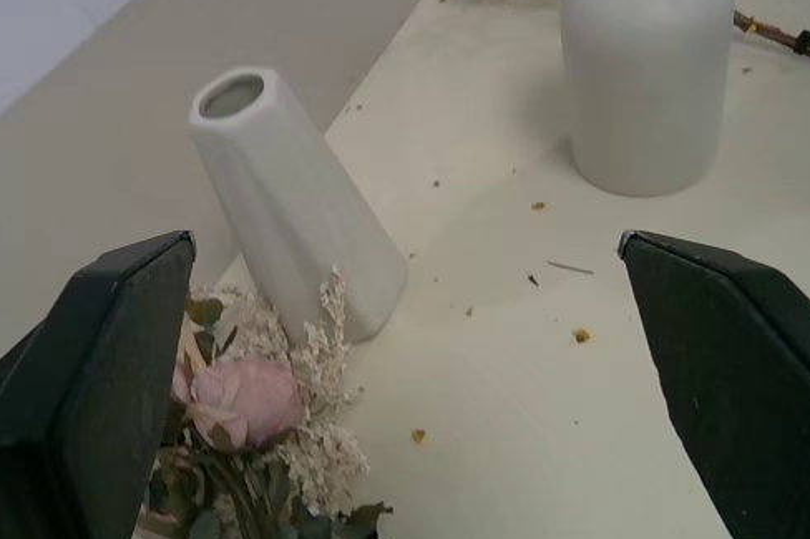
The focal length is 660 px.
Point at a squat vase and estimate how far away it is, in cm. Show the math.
Position in the image: (648, 53)
Edges: (563, 45), (727, 45)
Span in pixels = 727 - 563 = 164 px
Actual span ≈ 7.2 cm
Depth = focal length × actual span / span in pixels = 660 × 7.2 / 164 = 29.0 cm
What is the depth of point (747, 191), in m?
0.333
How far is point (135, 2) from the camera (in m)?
0.785
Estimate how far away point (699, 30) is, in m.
0.285
